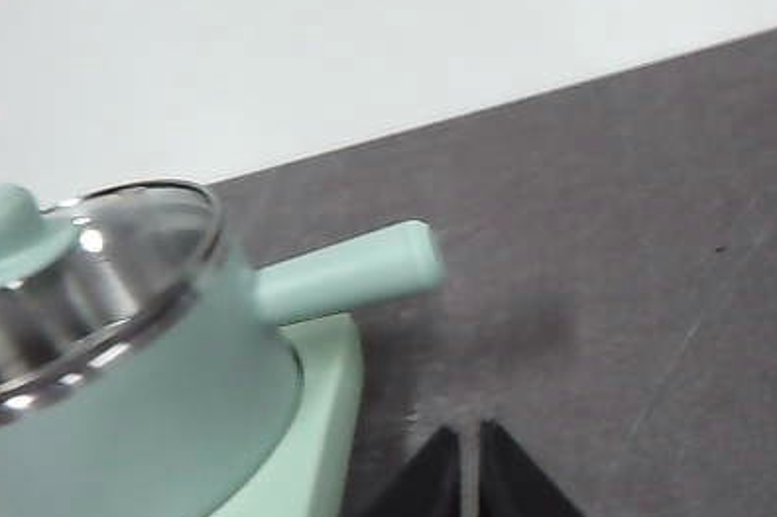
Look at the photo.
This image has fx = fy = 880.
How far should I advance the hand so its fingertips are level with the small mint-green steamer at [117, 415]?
Looks like 177 millimetres.
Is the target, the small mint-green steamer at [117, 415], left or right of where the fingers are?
I'd say left.
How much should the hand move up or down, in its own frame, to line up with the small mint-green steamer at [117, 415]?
Move the gripper 105 millimetres down.
